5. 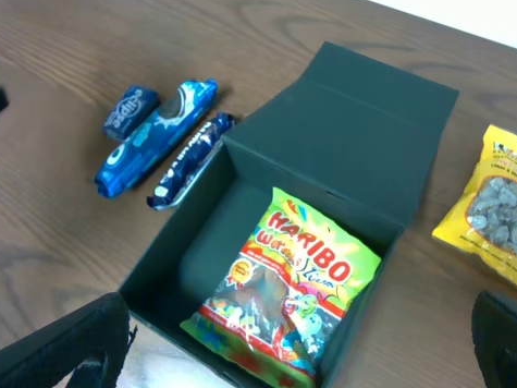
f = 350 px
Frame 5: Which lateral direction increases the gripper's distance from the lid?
left
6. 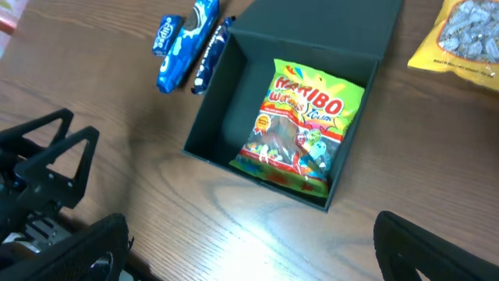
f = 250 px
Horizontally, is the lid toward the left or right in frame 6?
right
